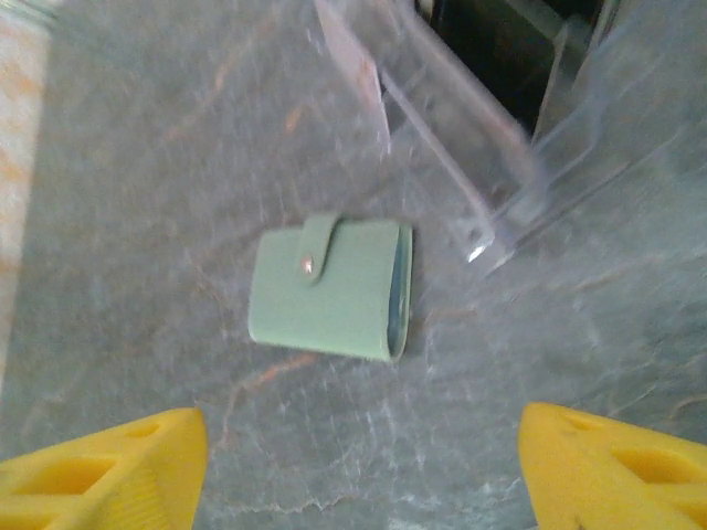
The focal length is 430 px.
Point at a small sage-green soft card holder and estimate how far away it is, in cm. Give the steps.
Position in the image: (329, 292)
Endpoints: (324, 351), (338, 216)
Apparent size = √((338 - 324)² + (351 - 216)²) = 136 px
Real size ≈ 7.9 cm
Depth = focal length × real size / apparent size = 430 × 7.9 / 136 = 25.0 cm
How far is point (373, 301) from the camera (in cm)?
22.7
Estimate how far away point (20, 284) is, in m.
0.61
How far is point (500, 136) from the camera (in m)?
0.14
